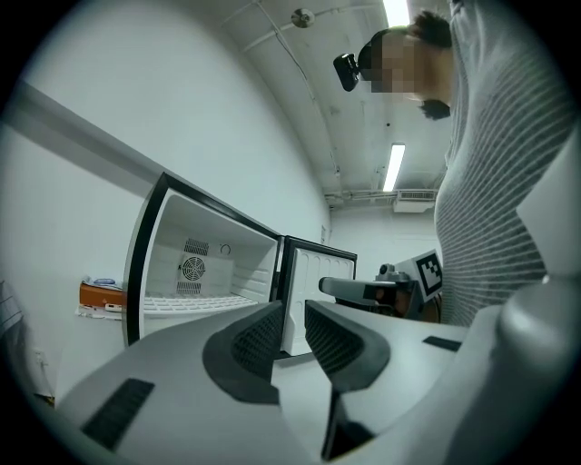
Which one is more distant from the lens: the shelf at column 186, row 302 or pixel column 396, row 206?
pixel column 396, row 206
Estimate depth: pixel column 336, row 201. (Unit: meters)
approx. 3.66 m
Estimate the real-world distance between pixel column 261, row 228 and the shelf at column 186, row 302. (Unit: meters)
approx. 0.31 m
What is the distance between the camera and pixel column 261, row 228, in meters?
approx. 0.44 m
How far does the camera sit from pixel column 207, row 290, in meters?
approx. 0.46 m
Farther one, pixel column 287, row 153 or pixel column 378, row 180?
pixel column 378, row 180
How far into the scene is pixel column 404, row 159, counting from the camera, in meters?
approx. 2.13 m
